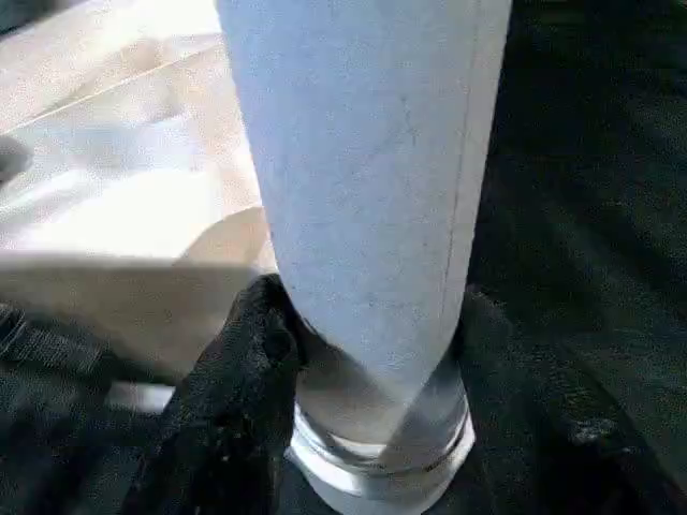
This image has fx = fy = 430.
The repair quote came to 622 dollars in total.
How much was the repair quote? The repair quote was 622 dollars.
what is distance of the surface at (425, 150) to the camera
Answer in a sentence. From where the picture was taken, the surface at (425, 150) is about 6.1 cm away.
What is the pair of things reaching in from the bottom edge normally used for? gripping and holding objects
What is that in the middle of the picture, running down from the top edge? It is a pale grey, tube-like object with a shiny ring near its lower end.
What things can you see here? pale tube, dark gripper fingers, crinkled beige sheet, dark material
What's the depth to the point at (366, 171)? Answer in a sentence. The distance between the lens and the point at (366, 171) is 6.2 cm.
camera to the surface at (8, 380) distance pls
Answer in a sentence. Looking through the camera, the surface at (8, 380) is about 16.8 cm away.
